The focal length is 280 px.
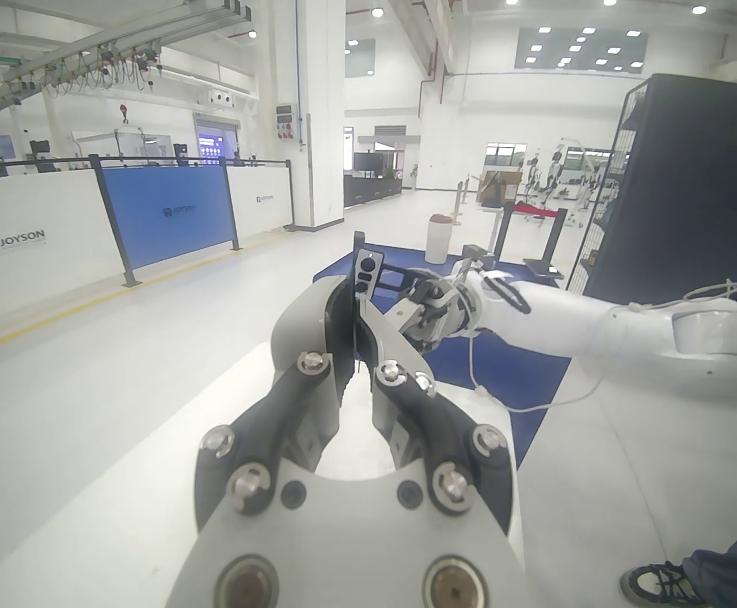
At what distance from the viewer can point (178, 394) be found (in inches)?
55.96

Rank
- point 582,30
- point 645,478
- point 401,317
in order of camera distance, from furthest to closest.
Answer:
point 582,30 → point 645,478 → point 401,317

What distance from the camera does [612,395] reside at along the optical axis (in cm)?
148.5

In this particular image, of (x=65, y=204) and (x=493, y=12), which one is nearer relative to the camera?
(x=65, y=204)

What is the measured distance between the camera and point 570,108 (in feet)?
16.334

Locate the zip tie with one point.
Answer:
(354, 346)

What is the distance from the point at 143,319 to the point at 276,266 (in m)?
1.441

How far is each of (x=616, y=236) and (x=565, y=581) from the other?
1.631m

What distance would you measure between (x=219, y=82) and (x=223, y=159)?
2.514m

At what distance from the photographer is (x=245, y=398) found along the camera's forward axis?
1.799 feet

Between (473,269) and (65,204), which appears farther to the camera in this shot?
(65,204)

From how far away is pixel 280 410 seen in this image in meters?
0.077

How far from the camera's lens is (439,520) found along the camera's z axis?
54mm

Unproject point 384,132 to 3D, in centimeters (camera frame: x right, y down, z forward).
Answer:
(60.7, -397.8, 629.8)

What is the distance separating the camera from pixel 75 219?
217.9 centimetres

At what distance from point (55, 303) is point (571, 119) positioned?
819.4 centimetres

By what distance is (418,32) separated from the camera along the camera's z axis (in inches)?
206.61

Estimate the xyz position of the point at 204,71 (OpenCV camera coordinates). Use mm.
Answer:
(-2639, -3972, 4446)
